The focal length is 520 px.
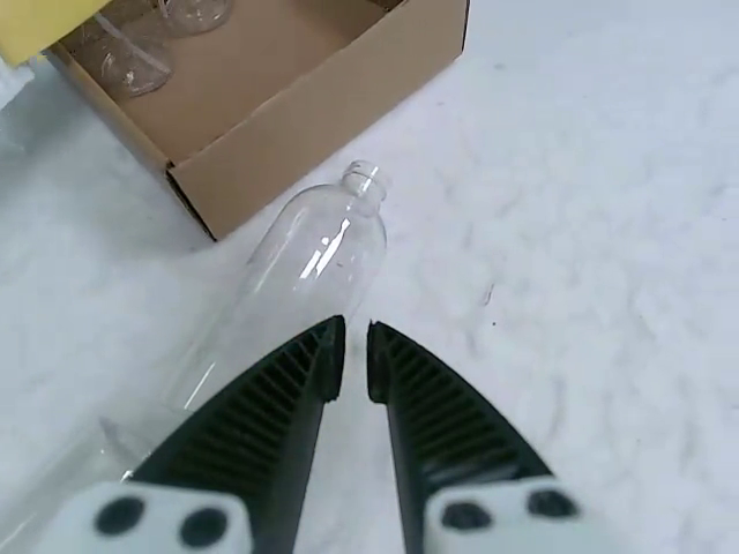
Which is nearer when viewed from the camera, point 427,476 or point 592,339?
point 427,476

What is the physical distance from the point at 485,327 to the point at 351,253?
0.205ft

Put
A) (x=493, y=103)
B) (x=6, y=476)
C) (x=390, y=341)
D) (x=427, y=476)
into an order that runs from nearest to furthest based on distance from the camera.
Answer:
(x=427, y=476)
(x=390, y=341)
(x=6, y=476)
(x=493, y=103)

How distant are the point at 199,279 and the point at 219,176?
47mm

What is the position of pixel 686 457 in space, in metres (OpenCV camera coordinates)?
(0.102, 0.060, 0.174)

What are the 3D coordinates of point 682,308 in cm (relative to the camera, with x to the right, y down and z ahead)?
(11.5, 1.2, 19.8)

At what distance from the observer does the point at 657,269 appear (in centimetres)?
20.5

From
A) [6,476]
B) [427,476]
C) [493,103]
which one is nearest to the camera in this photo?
[427,476]

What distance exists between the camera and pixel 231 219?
0.220m

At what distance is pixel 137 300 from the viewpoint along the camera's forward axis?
21.4cm

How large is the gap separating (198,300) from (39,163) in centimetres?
11.7

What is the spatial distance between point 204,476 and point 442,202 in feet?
0.542

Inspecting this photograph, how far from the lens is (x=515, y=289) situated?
205 mm

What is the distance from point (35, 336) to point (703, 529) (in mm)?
251

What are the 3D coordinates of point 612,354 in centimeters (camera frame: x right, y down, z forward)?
(8.5, 2.8, 19.1)

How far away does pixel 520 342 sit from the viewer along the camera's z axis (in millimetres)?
196

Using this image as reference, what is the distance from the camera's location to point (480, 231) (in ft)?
0.716

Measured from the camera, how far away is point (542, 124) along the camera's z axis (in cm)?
24.2

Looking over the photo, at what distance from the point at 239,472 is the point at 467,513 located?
0.123ft

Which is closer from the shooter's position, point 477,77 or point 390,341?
point 390,341

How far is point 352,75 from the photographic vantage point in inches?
8.30

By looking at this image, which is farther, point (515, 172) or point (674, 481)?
point (515, 172)

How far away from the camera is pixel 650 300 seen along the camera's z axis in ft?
0.656
